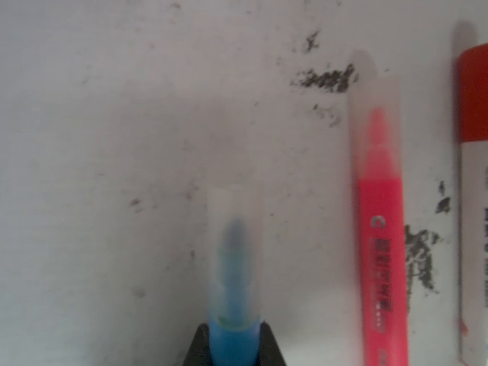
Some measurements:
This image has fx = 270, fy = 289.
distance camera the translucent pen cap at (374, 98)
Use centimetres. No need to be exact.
11

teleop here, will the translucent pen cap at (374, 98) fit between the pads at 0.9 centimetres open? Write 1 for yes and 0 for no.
0

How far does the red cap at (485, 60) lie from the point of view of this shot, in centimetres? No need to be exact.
11

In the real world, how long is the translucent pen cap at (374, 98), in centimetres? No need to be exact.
4

